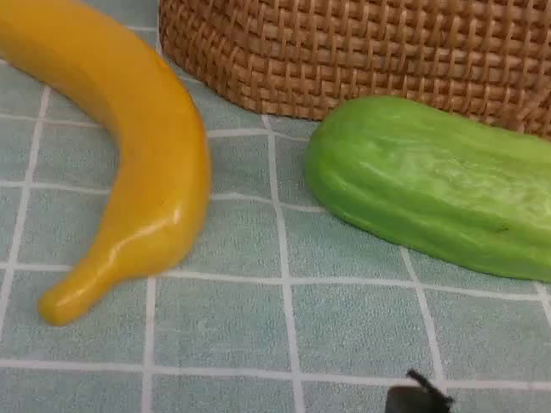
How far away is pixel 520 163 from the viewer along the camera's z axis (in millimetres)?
278

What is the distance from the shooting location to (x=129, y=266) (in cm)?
25.5

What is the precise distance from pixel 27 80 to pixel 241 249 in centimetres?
13.4

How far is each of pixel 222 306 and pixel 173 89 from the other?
88 mm

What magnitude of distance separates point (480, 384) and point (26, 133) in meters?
0.204

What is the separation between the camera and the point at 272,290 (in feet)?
0.923

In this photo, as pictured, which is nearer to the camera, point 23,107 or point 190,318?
point 190,318

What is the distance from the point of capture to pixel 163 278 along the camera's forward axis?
274 mm

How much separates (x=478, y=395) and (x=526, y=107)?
0.424 ft

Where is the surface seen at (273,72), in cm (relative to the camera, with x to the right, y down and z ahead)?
(-0.1, -5.6, 32.8)

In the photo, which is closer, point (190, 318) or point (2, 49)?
point (190, 318)

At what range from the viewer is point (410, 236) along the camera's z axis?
0.971 feet

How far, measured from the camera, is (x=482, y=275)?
31.0 centimetres

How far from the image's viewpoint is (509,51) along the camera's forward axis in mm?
318

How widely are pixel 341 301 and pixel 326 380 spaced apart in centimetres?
3.7

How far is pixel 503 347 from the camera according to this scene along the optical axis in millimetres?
284

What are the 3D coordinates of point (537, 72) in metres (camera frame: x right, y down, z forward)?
(0.104, -0.053, 0.324)

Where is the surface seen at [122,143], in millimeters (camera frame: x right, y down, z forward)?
(-57, -24, 285)

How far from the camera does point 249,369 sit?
25.3cm

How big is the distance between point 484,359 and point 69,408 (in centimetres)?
14.5
